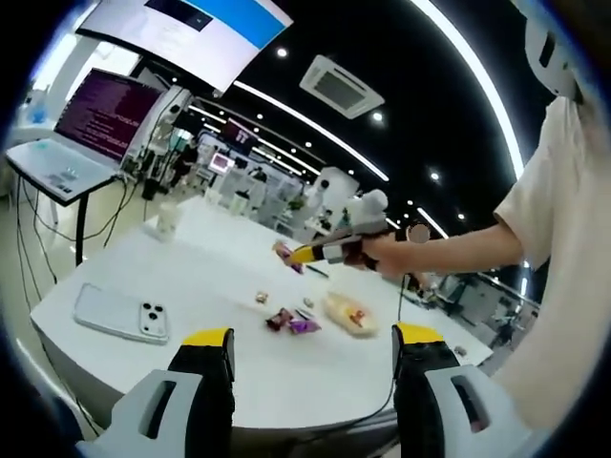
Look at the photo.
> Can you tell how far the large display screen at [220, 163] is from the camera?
2.679m.
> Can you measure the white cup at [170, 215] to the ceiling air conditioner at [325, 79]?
2.458m.
